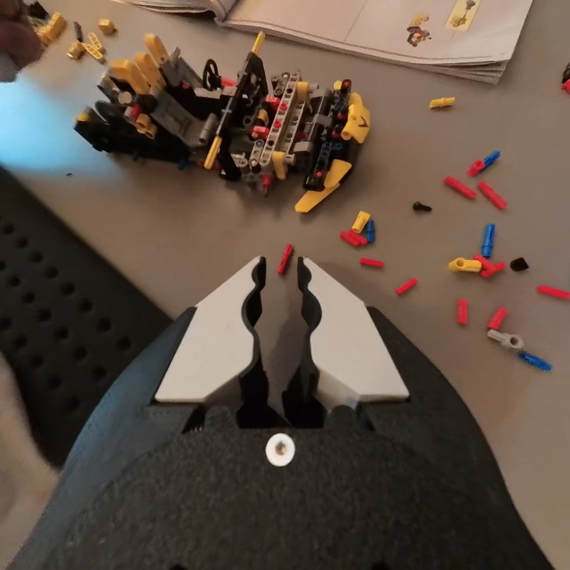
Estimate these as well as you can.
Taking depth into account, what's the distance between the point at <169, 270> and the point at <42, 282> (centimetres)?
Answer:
9.0
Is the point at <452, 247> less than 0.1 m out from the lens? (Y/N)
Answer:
N
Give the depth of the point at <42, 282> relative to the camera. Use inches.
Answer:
7.0
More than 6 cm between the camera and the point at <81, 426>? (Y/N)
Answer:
Y
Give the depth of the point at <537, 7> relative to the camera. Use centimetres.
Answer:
20.0
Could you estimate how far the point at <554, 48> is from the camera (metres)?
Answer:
0.190
